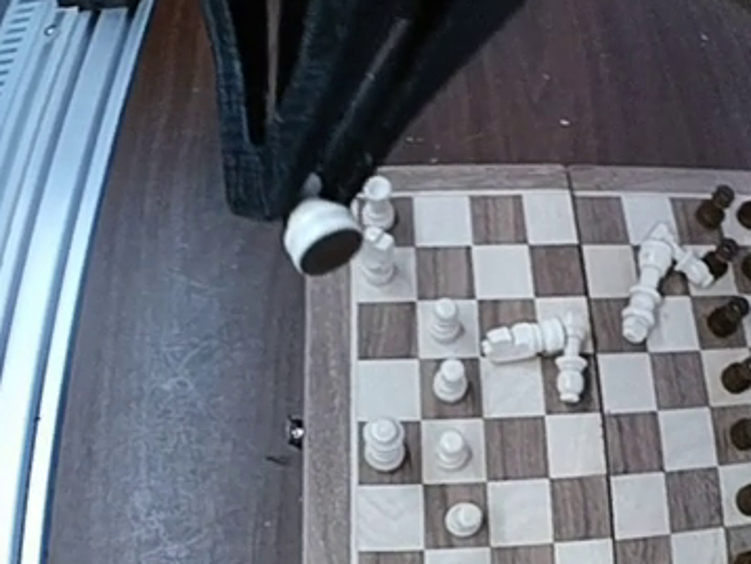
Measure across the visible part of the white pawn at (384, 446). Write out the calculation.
Actual size ≈ 2.4 cm
Edge pixels: (384, 418), (384, 470)
Size in pixels = 470 − 418 = 52 px
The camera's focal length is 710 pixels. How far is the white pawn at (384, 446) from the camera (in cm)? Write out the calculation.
Distance = focal length × actual size / size in pixels = 710 × 2.4 / 52 = 32.8 cm
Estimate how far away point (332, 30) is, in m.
0.13
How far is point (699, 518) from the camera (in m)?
0.31
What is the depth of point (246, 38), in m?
0.15
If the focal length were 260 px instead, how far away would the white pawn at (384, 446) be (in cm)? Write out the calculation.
Distance = focal length × actual size / size in pixels = 260 × 2.4 / 52 = 12.0 cm
